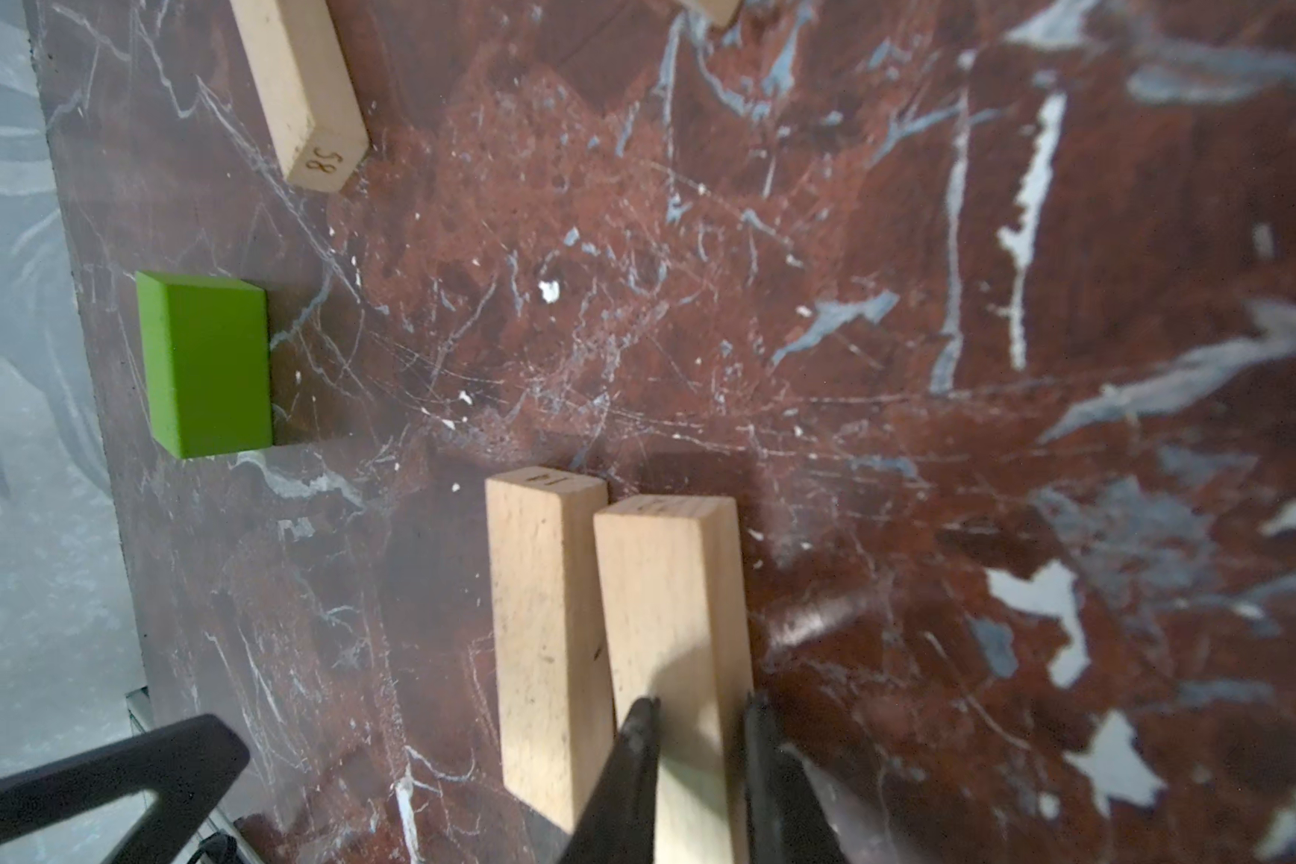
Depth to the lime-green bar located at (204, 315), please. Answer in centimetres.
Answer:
18.2 cm
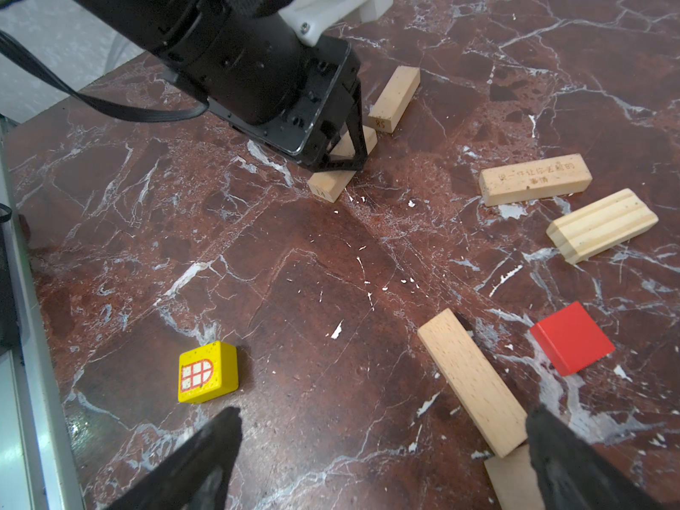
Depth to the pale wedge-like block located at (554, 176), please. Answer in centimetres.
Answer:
21.8 cm
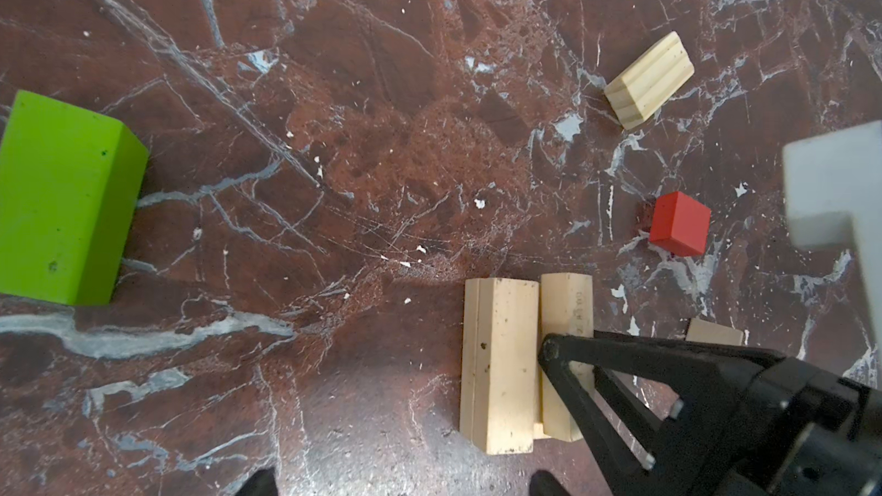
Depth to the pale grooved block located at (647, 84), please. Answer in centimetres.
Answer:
22.8 cm
